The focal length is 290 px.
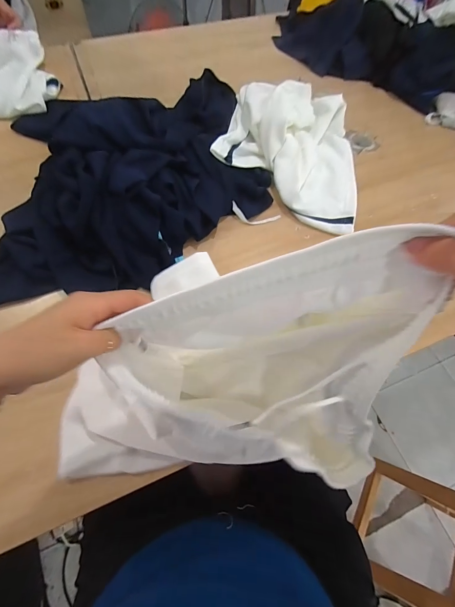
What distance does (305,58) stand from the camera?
33.78 inches

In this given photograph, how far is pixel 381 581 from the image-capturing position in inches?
25.40

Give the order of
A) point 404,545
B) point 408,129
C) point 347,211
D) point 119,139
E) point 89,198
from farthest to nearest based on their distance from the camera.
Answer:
point 404,545, point 408,129, point 347,211, point 119,139, point 89,198

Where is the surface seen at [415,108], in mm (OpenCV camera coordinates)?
(514, -531, 782)

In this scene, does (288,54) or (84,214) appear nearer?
(84,214)

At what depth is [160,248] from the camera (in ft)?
1.734

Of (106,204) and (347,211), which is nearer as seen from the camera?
(106,204)

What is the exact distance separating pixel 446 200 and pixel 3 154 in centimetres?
98.2

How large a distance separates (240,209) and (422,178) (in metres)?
0.450

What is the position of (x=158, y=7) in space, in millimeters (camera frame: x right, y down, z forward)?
(-405, -1723, 1670)

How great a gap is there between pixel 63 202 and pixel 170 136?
9.48 inches

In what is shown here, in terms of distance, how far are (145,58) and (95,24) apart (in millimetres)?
1437

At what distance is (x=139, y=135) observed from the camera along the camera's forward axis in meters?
0.541

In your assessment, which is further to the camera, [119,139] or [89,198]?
[119,139]

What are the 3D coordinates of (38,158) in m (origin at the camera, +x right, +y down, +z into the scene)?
(-0.419, -0.321, 0.636)

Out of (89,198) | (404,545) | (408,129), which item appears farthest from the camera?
(404,545)

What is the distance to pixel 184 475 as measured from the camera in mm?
456

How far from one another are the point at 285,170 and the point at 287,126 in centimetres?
9.1

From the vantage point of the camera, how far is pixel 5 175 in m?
0.603

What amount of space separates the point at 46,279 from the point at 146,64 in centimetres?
71.8

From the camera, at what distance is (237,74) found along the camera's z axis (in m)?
0.839

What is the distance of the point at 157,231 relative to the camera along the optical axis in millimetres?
521

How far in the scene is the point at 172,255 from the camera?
1.794ft
